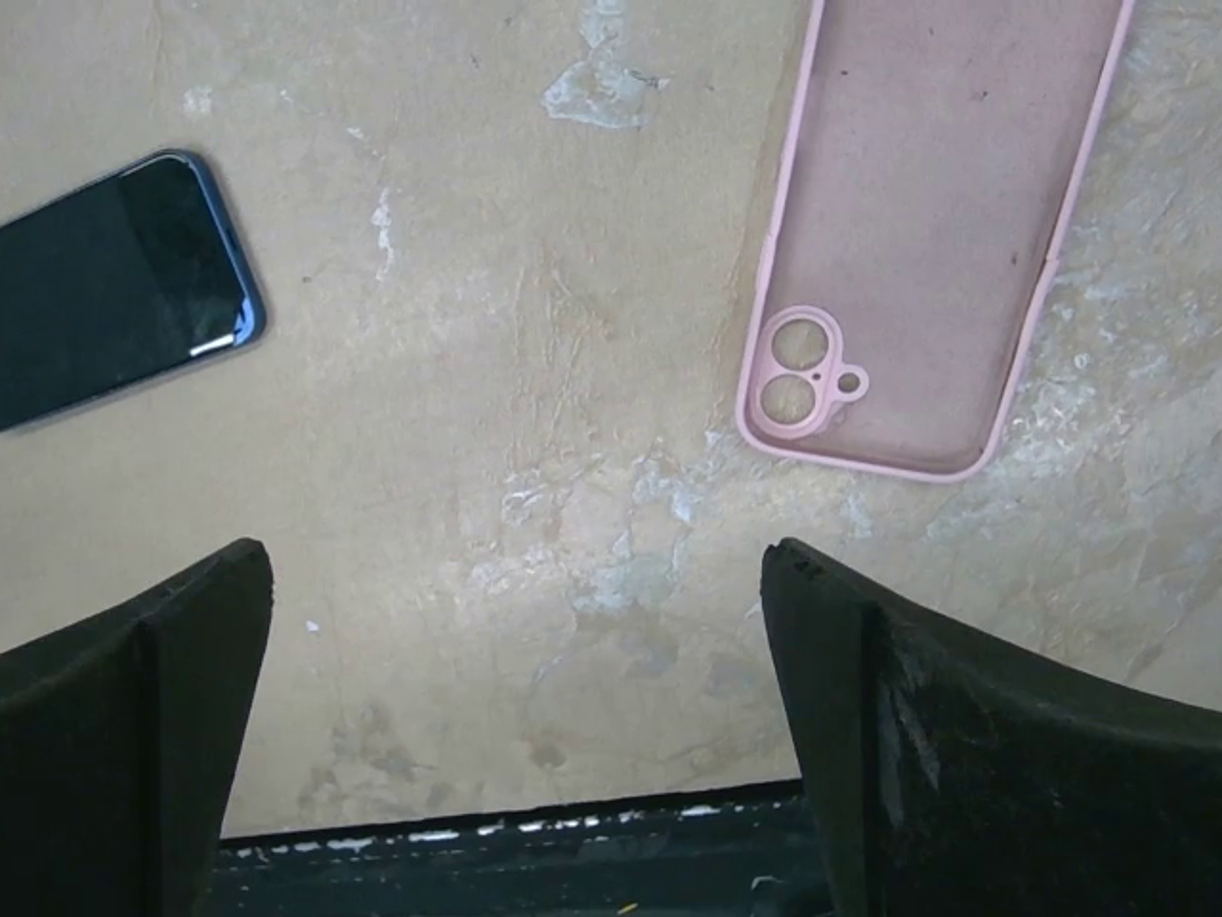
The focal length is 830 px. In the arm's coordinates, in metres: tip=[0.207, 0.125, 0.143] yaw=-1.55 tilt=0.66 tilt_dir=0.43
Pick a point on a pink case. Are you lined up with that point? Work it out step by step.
Pink case: pixel (951, 86)
Going straight down, the gripper lands at: (641, 404)
Offset right in the picture ≈ 0.081 m
Offset up in the picture ≈ 0.093 m
Picture right, in the arm's axes = (cos(yaw), sin(yaw)) = (cos(-1.55), sin(-1.55)) = (0.021, -1.000)
Picture up, in the arm's axes = (-sin(yaw), cos(yaw)) = (1.000, 0.021)
Move = offset right * picture right + offset up * picture up = 0.081 * (0.021, -1.000) + 0.093 * (1.000, 0.021) = (0.095, -0.079) m
New position = tip + move = (0.207, 0.125) + (0.095, -0.079) = (0.302, 0.046) m
Length of the move = sqrt(0.095^2 + (-0.079)^2) = 0.124 m
Lined up (within 0.02 m)? 0.124 >= 0.02, so no
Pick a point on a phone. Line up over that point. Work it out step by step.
Phone: pixel (102, 295)
Going straight down, the gripper lands at: (641, 404)
Offset right in the picture ≈ -0.199 m
Offset up in the picture ≈ 0.032 m
Picture right, in the arm's axes = (cos(yaw), sin(yaw)) = (cos(-1.55), sin(-1.55)) = (0.021, -1.000)
Picture up, in the arm's axes = (-sin(yaw), cos(yaw)) = (1.000, 0.021)
Move = offset right * picture right + offset up * picture up = -0.199 * (0.021, -1.000) + 0.032 * (1.000, 0.021) = (0.028, 0.200) m
New position = tip + move = (0.207, 0.125) + (0.028, 0.200) = (0.235, 0.325) m
Length of the move = sqrt(0.028^2 + 0.200^2) = 0.202 m
Already lined up (within 0.02 m)? 0.202 >= 0.02, so no
